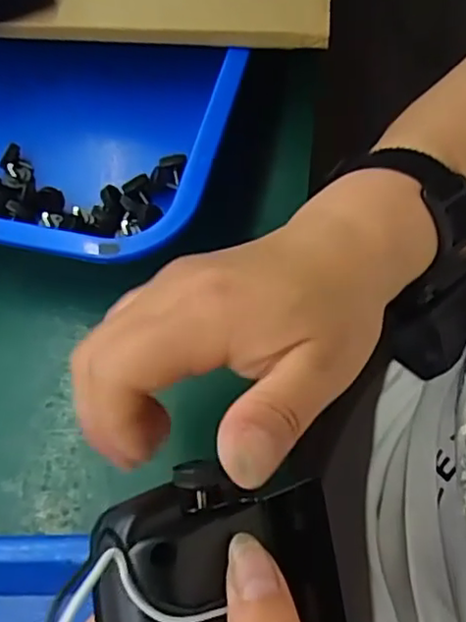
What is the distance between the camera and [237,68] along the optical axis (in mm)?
354

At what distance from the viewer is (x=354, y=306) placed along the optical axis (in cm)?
21.0

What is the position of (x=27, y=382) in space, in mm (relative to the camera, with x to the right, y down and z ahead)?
(-102, 35, 321)

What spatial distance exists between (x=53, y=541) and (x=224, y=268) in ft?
0.444

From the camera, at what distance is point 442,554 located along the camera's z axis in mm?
286

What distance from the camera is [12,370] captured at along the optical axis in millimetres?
324

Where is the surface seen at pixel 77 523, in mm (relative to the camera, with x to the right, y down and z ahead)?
(-69, 93, 290)

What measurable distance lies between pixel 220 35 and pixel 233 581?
28.8 centimetres

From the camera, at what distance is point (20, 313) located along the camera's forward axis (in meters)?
0.341

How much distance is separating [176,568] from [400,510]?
18.7 centimetres

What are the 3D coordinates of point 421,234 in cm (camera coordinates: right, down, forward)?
(7.9, -3.2, 25.6)

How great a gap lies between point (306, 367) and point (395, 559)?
7.33 inches

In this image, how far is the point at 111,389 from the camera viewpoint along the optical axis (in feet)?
0.644

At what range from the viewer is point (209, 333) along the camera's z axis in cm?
20.0

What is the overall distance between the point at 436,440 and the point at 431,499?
27 mm

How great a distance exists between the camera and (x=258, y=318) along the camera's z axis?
0.662ft

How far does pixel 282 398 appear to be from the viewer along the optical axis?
19.1cm
